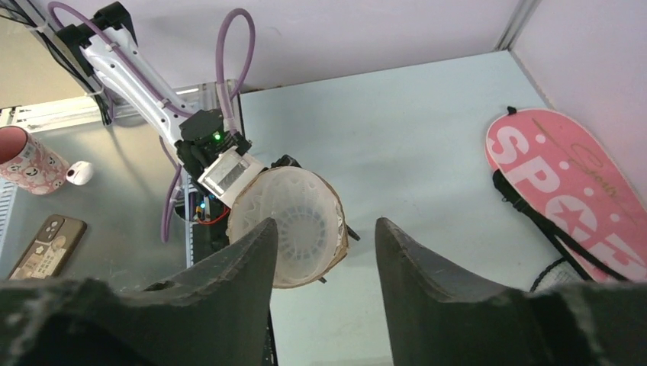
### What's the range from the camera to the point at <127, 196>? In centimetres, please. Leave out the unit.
66.1

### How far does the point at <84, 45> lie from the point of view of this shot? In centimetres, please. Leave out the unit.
42.6

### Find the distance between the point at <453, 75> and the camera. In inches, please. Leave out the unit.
32.2

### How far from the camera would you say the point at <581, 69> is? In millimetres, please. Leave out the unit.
702

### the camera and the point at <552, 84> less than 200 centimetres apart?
yep

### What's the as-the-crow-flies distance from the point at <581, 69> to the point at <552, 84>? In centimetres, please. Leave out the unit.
7.9

